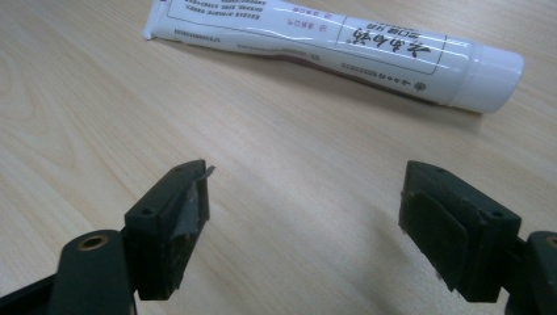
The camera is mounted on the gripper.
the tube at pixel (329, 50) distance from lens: 13.4 centimeters
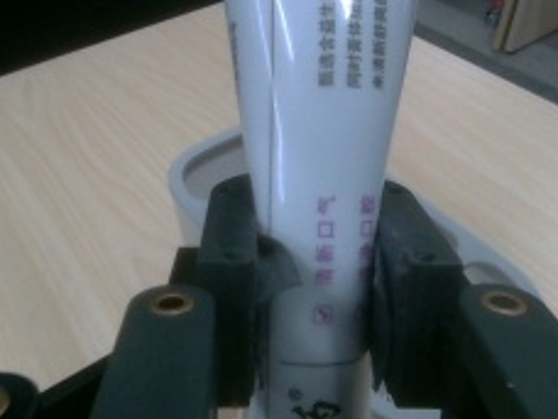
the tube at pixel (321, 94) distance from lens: 7.6 centimeters
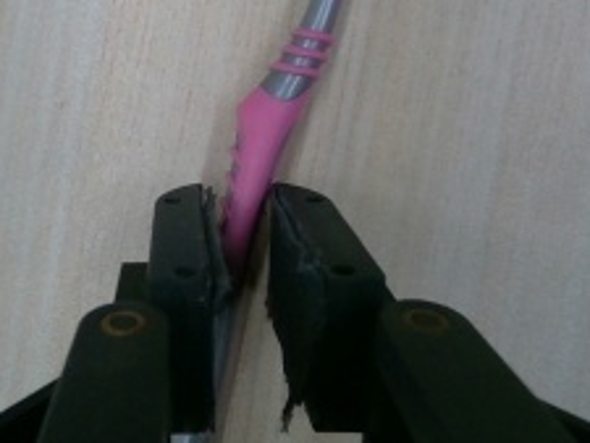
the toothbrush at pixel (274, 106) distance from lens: 10.8 centimeters
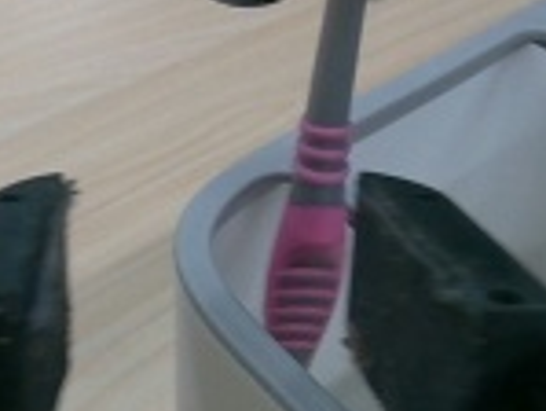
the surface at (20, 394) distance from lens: 7.2 centimeters
